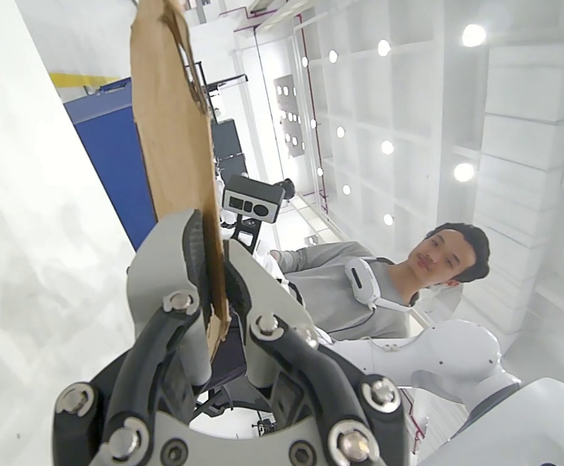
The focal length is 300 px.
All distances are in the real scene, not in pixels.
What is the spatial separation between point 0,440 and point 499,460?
0.53m

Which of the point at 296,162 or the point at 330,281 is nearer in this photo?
the point at 330,281

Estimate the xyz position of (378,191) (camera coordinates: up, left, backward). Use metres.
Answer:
(0.871, -2.039, -6.819)

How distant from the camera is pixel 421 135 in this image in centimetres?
552.0

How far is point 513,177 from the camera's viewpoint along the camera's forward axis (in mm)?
4512

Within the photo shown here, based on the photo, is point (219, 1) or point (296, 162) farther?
point (296, 162)

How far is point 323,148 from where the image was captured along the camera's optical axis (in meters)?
7.92

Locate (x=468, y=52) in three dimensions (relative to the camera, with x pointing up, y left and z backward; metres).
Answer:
(2.464, -2.547, -4.421)

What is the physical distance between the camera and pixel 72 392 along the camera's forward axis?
0.209ft

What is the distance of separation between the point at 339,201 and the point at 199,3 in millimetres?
5473

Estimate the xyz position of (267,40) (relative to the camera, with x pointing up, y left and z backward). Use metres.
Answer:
(4.373, 0.320, -6.923)

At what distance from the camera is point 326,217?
8.10 m

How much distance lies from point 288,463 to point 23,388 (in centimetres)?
27.0

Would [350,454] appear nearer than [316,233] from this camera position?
Yes

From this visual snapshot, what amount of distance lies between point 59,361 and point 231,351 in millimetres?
692

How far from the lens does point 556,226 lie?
14.274 ft

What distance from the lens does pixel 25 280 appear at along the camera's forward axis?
0.802 feet

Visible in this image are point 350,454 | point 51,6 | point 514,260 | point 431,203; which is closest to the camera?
point 350,454

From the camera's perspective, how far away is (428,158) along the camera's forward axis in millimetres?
5527

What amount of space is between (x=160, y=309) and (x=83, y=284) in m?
0.33

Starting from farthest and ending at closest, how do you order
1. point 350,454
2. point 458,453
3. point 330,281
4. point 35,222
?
point 330,281, point 458,453, point 35,222, point 350,454

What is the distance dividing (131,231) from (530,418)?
1.12m

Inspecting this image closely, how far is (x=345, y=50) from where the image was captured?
6.42m
